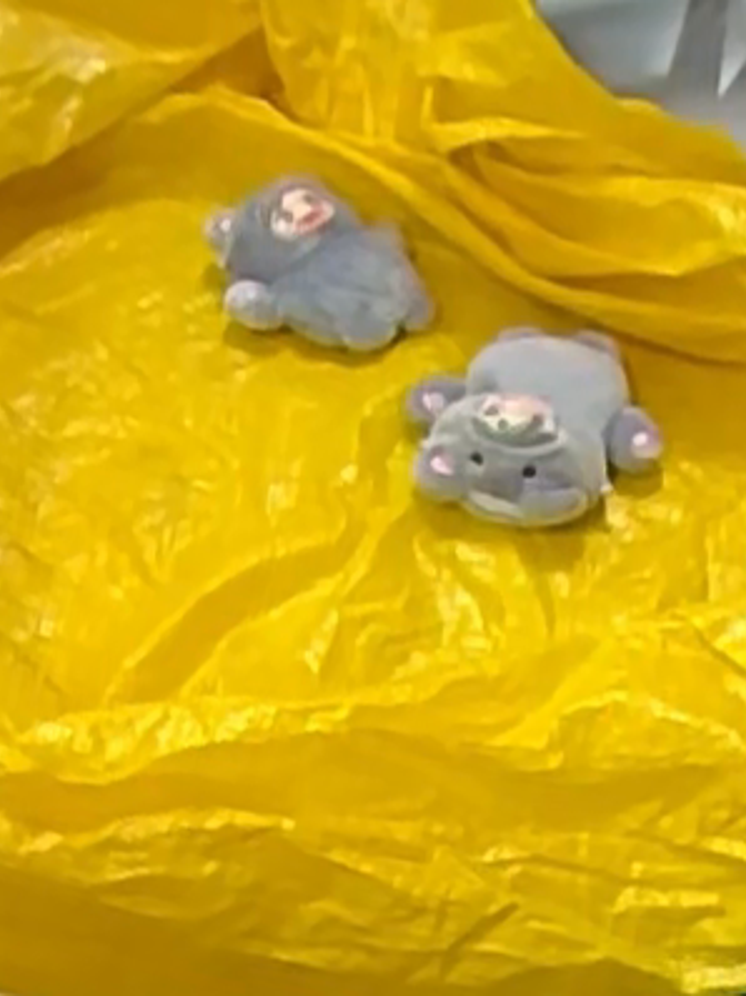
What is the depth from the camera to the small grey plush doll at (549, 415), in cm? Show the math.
Edges: (418, 444), (662, 442)
Actual size across the view ≈ 18.3 cm
Size in the image = √((662 - 418)² + (444 - 442)²) = 244 px
Focal length ≈ 1530 px
Distance = focal length · actual size / size in the image = 1530 · 18.3 / 244 = 114.8 cm
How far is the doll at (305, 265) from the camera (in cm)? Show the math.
Edges: (217, 266), (414, 266)
Actual size across the view ≈ 15.7 cm
Size in the image = 414 - 217 = 197 px
Distance = focal length · actual size / size in the image = 1530 · 15.7 / 197 = 121.9 cm
